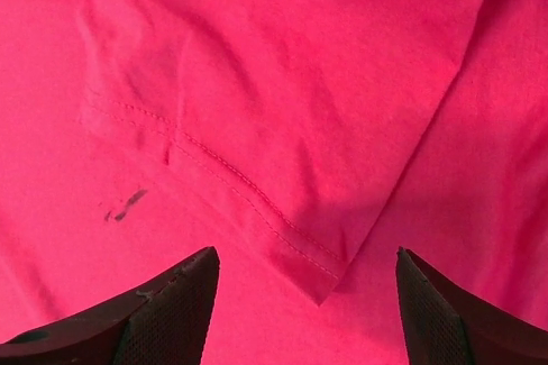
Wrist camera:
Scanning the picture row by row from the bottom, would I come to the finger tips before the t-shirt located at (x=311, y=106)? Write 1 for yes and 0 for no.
1
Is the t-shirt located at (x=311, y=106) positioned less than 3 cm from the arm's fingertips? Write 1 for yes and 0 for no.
0
